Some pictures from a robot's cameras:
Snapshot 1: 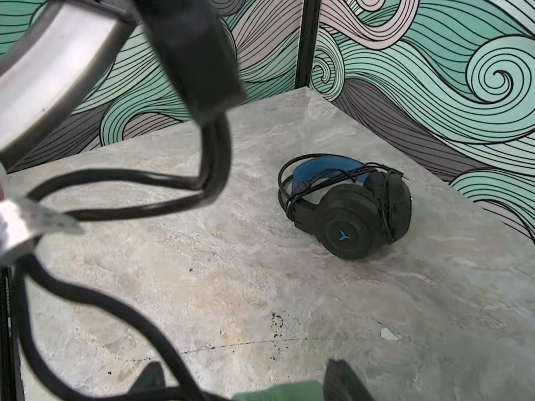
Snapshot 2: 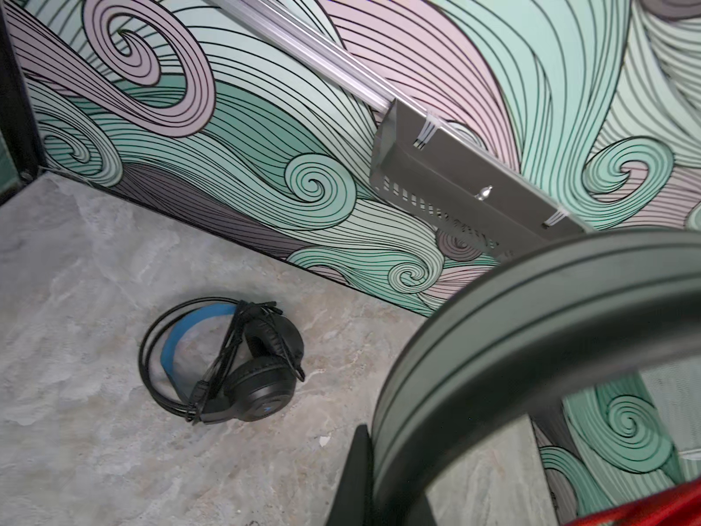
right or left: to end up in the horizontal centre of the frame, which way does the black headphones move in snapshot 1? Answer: Left.
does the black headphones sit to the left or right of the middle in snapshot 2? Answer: Left.
